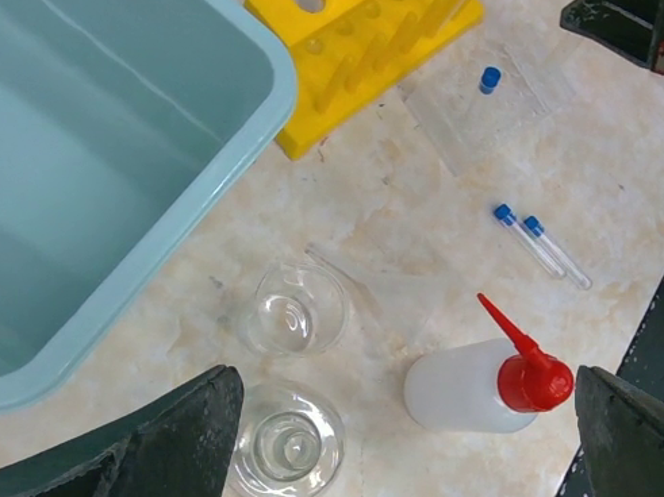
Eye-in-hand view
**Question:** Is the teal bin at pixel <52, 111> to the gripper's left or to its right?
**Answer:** Left, I think.

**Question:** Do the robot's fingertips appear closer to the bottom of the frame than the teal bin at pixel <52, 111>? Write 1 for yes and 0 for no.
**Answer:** 1.

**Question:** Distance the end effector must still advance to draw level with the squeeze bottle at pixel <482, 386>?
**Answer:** 10.5 centimeters forward.

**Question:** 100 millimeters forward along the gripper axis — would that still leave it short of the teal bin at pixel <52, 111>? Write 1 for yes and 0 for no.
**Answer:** 1

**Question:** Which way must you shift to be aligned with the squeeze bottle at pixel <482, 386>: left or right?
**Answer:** Right.

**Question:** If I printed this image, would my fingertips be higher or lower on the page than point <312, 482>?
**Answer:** The fingertips are higher in the image.

